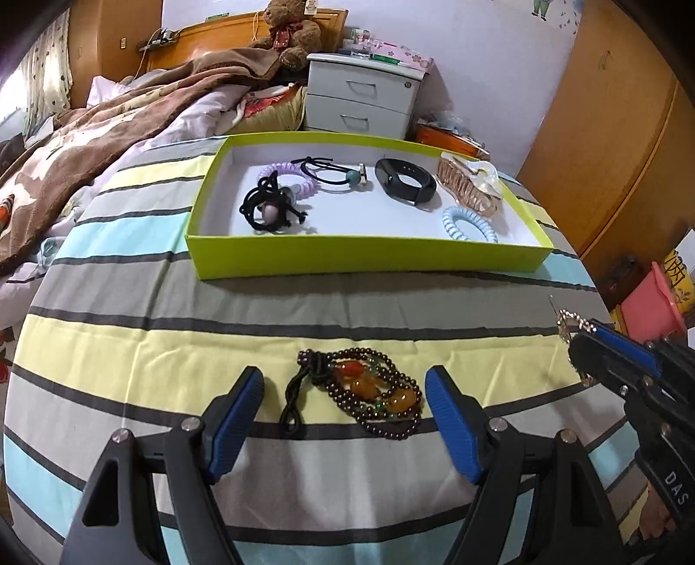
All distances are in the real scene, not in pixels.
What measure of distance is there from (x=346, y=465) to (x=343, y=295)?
0.093 m

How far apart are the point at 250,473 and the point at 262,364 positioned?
0.178 ft

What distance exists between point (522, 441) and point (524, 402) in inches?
3.65

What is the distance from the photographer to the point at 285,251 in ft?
0.452

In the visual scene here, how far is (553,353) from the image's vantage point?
0.155 m

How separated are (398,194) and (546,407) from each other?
0.665 feet

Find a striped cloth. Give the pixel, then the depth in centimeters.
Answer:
(183, 330), 12.6 centimeters

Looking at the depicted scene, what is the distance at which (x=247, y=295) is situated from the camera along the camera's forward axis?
0.146 meters

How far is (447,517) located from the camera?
9.0cm

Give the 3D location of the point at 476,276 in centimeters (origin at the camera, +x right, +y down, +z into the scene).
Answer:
(10.1, -1.7, 18.5)

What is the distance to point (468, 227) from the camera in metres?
0.218

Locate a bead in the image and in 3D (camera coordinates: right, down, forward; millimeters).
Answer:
[354,176], at (9, -104, 210)

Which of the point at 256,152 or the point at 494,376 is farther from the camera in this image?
the point at 256,152

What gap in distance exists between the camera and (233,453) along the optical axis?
0.240 ft

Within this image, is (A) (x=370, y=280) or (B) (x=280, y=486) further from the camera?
(A) (x=370, y=280)

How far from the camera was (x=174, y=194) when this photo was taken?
0.629 feet

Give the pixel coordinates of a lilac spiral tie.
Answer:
(285,172)

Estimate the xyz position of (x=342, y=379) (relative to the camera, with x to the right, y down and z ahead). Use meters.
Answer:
(-0.001, 0.037, 0.119)

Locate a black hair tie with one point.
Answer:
(269, 209)

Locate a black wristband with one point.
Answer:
[406, 181]

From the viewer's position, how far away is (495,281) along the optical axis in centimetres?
18.7

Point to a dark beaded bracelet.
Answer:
(369, 396)

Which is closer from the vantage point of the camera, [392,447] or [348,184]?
[392,447]
